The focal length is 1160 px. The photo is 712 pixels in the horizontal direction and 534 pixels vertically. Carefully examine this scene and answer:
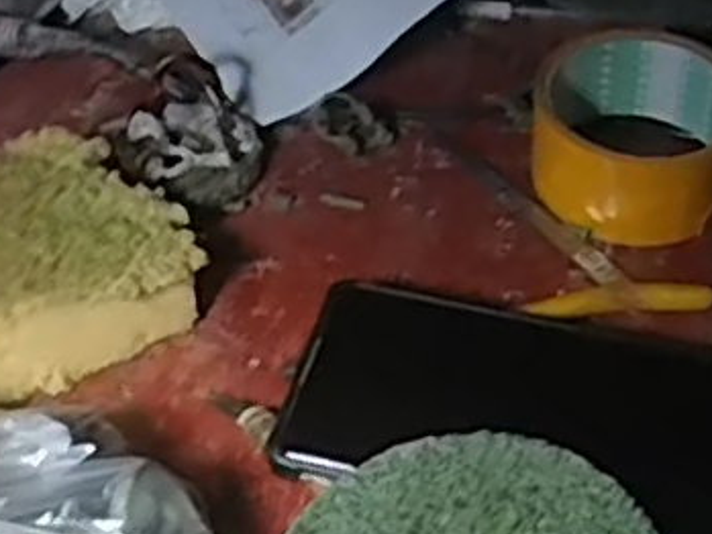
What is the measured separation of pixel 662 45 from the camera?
1.593 feet

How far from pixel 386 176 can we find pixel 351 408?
0.15m

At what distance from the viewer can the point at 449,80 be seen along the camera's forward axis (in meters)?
0.55

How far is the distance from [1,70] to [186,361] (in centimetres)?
19.9

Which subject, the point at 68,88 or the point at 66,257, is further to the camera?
the point at 68,88

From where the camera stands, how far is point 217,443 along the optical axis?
1.292 feet

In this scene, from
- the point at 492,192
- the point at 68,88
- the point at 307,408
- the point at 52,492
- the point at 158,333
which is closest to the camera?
the point at 52,492

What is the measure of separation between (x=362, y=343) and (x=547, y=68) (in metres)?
0.15

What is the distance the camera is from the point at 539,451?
336 millimetres

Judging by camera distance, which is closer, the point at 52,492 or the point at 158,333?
the point at 52,492

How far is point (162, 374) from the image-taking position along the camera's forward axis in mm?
418

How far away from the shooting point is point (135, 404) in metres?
0.41

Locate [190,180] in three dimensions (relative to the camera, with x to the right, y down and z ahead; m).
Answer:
(-0.066, -0.036, 0.494)

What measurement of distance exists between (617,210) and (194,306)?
16.4cm

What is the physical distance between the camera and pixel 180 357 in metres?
0.43

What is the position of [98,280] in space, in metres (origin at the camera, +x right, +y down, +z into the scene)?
(-0.081, 0.004, 0.396)

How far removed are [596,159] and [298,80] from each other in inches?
5.81

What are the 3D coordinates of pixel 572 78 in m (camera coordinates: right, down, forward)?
(0.092, -0.081, 0.489)

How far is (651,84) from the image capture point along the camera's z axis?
0.50m

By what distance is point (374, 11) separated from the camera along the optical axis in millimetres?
523

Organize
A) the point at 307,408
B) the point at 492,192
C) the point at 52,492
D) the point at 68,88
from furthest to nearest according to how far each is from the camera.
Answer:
the point at 68,88 → the point at 492,192 → the point at 307,408 → the point at 52,492

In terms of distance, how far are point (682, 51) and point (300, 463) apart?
24.6 cm
